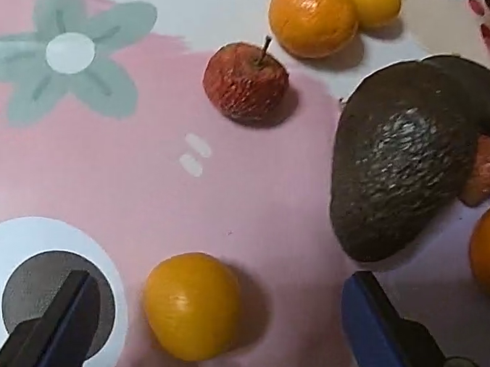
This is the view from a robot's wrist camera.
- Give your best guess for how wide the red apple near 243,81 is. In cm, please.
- Around 3.0 cm, I'd say.
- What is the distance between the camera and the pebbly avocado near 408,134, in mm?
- Its depth is about 140 mm.
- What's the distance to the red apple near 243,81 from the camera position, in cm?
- It's roughly 16.2 cm from the lens.
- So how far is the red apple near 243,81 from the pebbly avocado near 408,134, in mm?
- About 62 mm.
